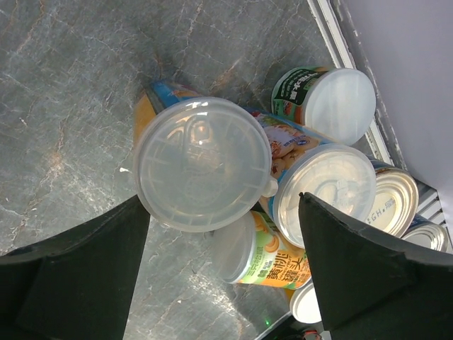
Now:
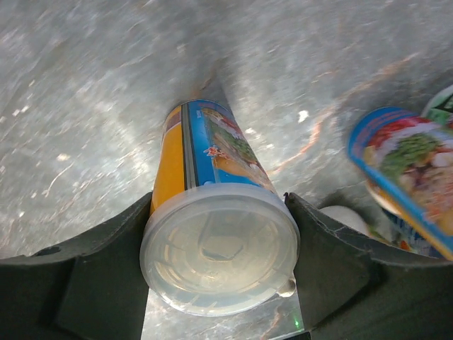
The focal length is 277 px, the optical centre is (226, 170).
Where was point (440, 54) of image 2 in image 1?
[259, 55]
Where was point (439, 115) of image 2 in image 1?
[279, 104]
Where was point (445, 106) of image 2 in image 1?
[281, 95]
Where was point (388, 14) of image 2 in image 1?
[195, 38]
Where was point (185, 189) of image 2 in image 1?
moved
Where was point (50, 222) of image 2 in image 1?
out of view
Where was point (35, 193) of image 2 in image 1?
out of view
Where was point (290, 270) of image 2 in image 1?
moved
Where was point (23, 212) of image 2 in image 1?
out of view
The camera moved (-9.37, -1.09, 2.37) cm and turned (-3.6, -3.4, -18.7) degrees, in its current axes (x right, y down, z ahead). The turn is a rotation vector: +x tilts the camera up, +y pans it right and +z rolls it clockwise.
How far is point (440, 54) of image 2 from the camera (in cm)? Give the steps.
In image 1: (259, 55)
Lens distortion: small
With the camera's turn undone = (259, 55) rotated by (3.6, 3.4, 18.7) degrees = (316, 53)
Parallax in x = 316 - 440 = -124 px
Pixels from centre = 316 - 226 = 90 px
Depth = (focal length × move right - pixels from centre × move ahead) / parallax = (277 × (-9.37) - 90 × 2.37) / (-124) = (-2595.49 - 213.3) / (-124) = -2808.79 / (-124) = 22.7 cm
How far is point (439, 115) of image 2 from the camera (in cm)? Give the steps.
In image 1: (279, 104)
Lens distortion: small
With the camera's turn undone = (279, 104) rotated by (3.6, 3.4, 18.7) degrees = (319, 108)
Parallax in x = 319 - 439 = -120 px
Pixels from centre = 319 - 226 = 93 px
Depth = (focal length × move right - pixels from centre × move ahead) / parallax = (277 × (-9.37) - 93 × 2.37) / (-120) = (-2595.49 - 220.41) / (-120) = -2815.9 / (-120) = 23.5 cm
